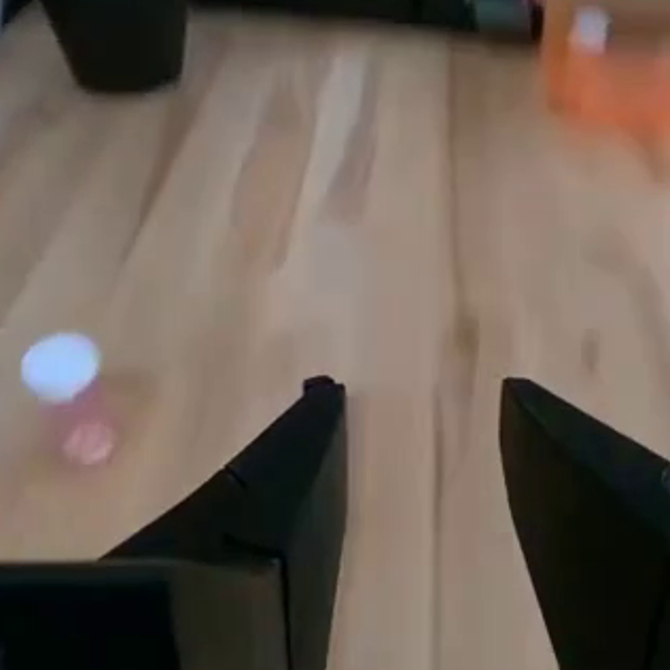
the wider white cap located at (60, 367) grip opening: 2.7 centimetres
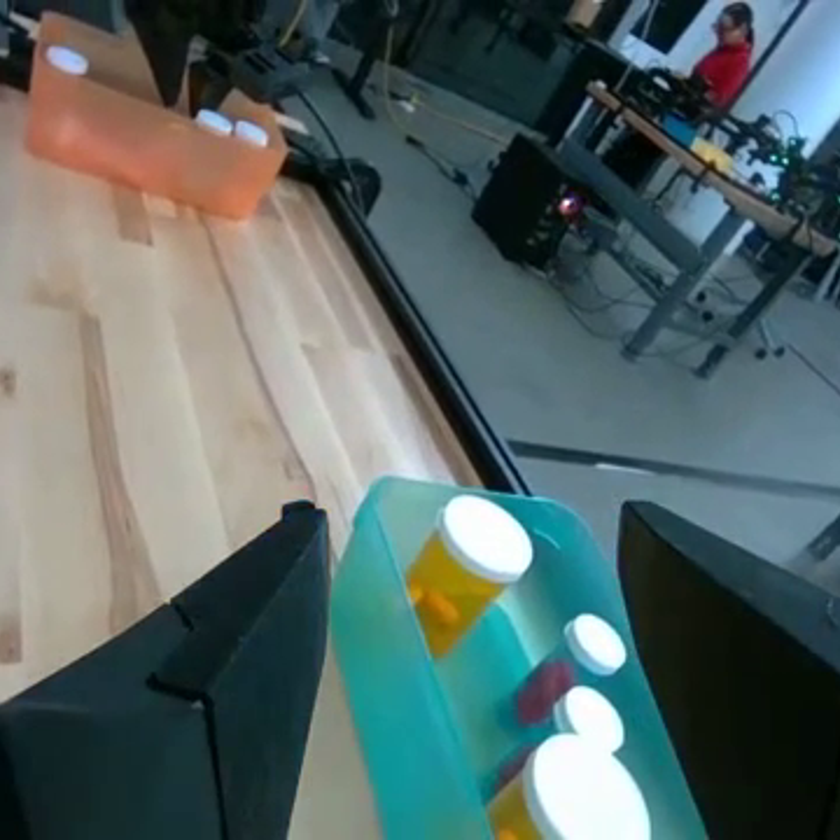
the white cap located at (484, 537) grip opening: 4.5 centimetres
